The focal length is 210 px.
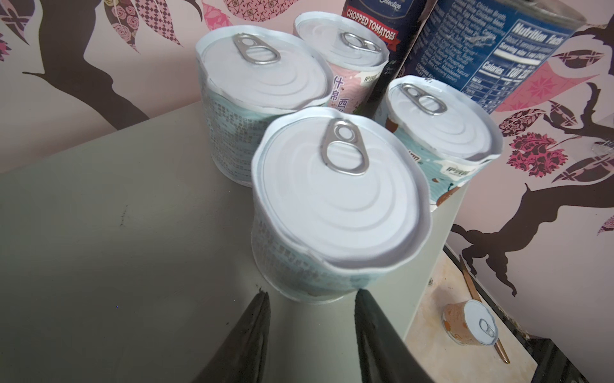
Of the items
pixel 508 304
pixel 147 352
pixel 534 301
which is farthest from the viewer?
pixel 508 304

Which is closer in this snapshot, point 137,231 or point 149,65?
point 137,231

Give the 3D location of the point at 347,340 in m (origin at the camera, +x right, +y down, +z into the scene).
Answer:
(0.019, 0.075, 0.109)

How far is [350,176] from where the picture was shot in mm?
90

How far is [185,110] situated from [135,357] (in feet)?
0.48

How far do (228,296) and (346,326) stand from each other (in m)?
0.06

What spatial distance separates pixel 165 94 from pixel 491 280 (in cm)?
87.0

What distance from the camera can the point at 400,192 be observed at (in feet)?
0.30

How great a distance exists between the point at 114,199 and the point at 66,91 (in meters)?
0.33

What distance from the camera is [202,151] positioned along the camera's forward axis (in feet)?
0.50

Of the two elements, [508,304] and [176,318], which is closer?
[176,318]

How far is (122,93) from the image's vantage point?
34.3 centimetres

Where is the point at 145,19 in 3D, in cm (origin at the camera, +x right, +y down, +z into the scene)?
(-23.0, -21.1, 29.6)

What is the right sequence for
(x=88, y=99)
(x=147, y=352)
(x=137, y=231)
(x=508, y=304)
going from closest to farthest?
(x=147, y=352)
(x=137, y=231)
(x=88, y=99)
(x=508, y=304)

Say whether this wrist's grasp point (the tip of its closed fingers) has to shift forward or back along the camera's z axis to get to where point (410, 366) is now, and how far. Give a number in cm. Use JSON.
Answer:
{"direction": "back", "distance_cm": 3.7}

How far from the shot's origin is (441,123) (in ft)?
0.43

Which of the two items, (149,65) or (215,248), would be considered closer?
(215,248)

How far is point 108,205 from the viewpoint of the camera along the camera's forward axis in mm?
117

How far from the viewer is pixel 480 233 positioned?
566mm

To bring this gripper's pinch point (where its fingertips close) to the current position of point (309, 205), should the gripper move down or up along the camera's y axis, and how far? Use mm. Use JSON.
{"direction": "up", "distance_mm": 43}

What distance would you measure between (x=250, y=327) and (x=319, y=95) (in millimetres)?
105

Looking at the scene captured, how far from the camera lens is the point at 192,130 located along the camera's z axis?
159mm

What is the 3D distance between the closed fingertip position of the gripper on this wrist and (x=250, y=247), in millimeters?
47

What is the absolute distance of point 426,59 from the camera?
164mm

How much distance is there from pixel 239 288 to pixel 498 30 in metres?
0.20

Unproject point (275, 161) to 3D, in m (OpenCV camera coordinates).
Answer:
(-0.014, -0.008, 0.086)

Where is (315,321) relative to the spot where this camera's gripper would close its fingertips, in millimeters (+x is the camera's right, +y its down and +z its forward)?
(3, 16, 16)
